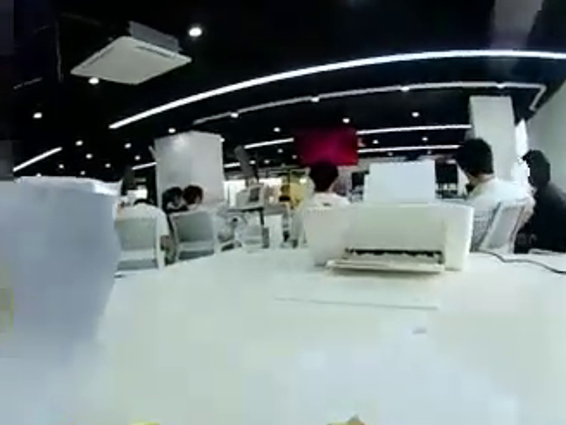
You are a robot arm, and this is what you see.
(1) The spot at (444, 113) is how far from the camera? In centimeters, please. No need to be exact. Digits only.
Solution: 582
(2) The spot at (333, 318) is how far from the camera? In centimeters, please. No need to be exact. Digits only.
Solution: 49
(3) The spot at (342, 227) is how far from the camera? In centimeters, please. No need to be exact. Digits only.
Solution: 87
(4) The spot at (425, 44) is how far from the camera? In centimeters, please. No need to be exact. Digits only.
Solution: 381
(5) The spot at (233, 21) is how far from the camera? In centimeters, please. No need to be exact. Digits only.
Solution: 335
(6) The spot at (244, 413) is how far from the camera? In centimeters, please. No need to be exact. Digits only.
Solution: 25
